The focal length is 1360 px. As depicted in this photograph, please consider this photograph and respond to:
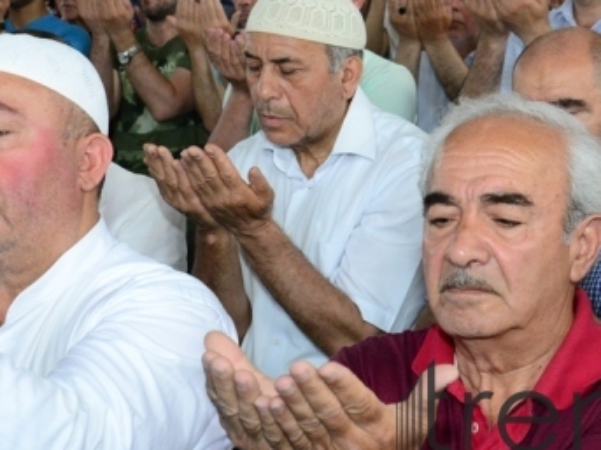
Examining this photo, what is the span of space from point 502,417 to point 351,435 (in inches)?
15.1

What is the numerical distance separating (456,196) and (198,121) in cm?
266

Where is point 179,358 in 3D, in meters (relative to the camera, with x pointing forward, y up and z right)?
(1.65, -0.16, -0.15)

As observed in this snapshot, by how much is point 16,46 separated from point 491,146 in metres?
0.67

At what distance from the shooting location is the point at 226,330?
1.81 meters

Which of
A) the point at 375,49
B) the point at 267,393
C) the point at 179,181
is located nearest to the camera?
the point at 267,393

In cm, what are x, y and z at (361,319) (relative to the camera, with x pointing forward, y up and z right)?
(253, -18, 11)

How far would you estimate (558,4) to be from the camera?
496 cm

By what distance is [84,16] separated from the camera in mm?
4408

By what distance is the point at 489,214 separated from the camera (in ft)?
5.56

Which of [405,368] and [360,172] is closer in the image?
[405,368]

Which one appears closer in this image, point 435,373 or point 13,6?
point 435,373

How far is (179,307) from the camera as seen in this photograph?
1.72m

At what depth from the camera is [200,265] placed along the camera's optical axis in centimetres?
274

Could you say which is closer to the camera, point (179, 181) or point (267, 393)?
point (267, 393)

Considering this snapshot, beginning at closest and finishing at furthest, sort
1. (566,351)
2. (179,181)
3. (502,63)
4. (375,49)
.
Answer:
1. (566,351)
2. (179,181)
3. (502,63)
4. (375,49)

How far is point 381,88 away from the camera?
3.58 meters

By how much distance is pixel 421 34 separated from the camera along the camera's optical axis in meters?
3.94

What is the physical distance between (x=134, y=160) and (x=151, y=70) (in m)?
0.29

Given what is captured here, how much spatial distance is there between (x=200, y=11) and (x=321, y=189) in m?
1.51

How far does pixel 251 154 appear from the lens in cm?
299

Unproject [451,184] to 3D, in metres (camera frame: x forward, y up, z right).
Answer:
(1.72, 0.05, 0.19)

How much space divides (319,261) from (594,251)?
3.30 feet
